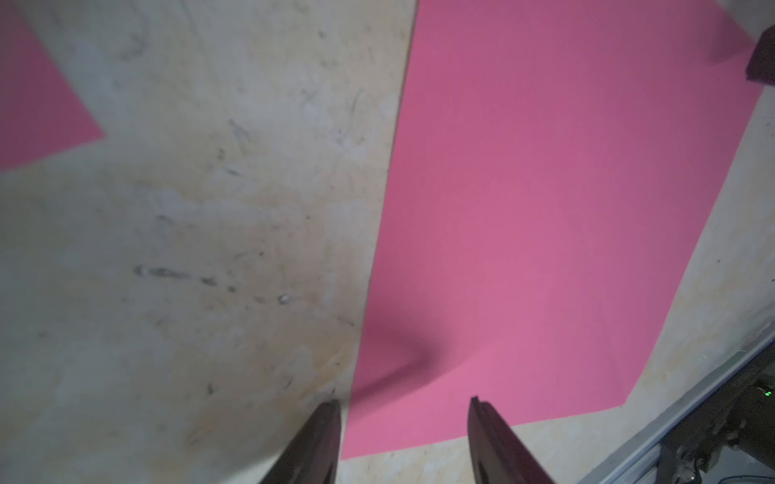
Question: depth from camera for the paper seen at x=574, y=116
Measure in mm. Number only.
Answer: 96

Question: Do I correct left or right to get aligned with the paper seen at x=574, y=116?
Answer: right

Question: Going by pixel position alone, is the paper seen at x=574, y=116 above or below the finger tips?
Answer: above

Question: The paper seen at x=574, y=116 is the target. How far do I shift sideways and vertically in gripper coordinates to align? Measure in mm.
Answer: right 64, up 85

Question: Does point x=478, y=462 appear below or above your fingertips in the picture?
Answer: below

